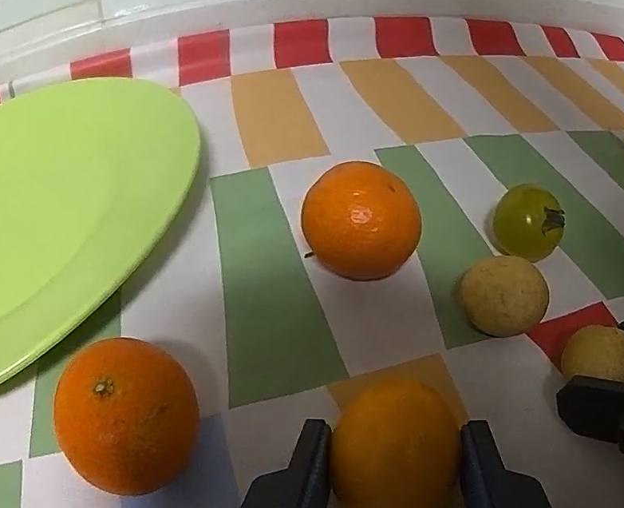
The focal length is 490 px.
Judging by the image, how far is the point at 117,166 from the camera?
21.6 centimetres

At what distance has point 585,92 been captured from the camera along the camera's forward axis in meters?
0.291

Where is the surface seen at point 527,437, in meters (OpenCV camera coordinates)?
(0.061, 0.053, 0.124)

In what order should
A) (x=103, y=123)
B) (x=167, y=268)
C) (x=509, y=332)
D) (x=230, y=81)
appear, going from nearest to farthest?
1. (x=509, y=332)
2. (x=167, y=268)
3. (x=103, y=123)
4. (x=230, y=81)

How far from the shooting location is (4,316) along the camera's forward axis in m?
0.157

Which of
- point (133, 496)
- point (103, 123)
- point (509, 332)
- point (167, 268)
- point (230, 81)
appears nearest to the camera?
point (133, 496)

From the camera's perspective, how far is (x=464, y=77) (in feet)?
0.959

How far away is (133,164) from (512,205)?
0.161 meters

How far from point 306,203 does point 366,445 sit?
0.084m

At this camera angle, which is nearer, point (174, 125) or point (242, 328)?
point (242, 328)

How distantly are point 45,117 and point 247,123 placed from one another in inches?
4.93

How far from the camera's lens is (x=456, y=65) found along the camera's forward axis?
0.306 meters

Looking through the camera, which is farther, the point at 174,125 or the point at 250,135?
the point at 250,135

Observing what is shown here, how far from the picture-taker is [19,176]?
0.223 m

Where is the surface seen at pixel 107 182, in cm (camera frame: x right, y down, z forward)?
(-9.4, -3.4, 21.0)

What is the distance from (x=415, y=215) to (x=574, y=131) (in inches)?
6.33

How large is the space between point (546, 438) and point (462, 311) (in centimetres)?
5.2

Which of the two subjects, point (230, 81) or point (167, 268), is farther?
point (230, 81)

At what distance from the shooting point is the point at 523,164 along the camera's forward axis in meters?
0.222

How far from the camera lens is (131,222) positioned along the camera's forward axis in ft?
0.580

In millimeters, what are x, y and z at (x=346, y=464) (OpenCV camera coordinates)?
(7, 46, 100)

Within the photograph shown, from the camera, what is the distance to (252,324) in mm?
158

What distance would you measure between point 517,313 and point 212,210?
0.412 feet
